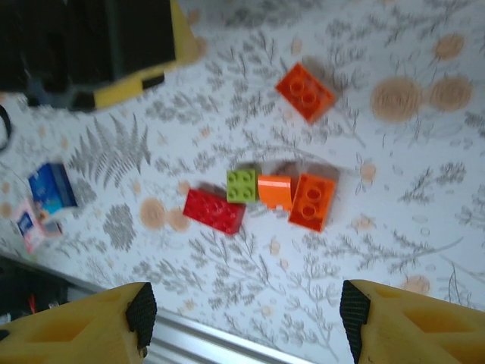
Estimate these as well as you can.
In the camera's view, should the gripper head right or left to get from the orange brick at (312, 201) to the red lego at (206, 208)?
Left.
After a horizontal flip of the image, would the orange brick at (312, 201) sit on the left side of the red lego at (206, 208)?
Yes.
